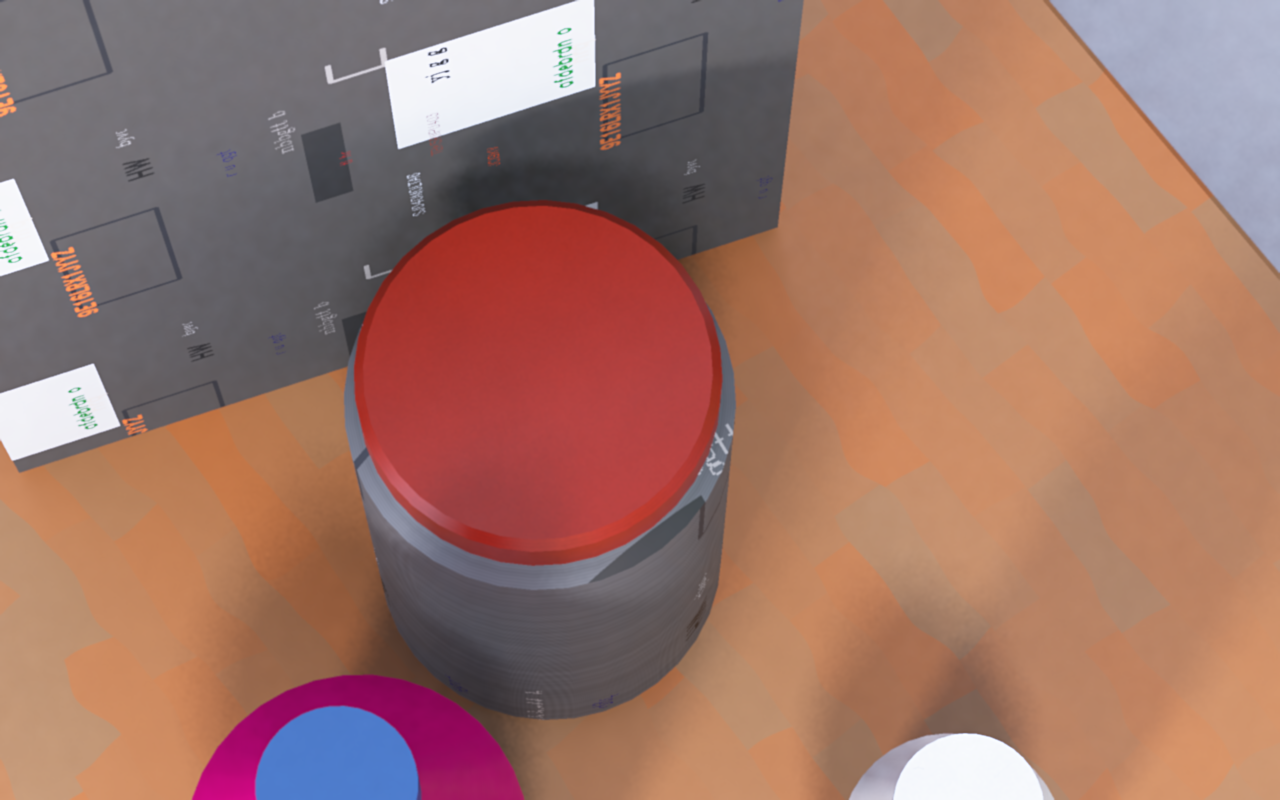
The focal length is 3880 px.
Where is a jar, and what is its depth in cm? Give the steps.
Position in the image: (543, 456)
Edges: (363, 502), (734, 414)
Size in the image = √((734 − 363)² + (502 − 414)²) = 381 px
True size ≈ 7.8 cm
Depth = focal length × true size / size in the image = 3880 × 7.8 / 381 = 79.4 cm
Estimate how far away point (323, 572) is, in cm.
92.2
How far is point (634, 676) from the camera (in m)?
0.89
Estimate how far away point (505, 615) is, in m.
0.81
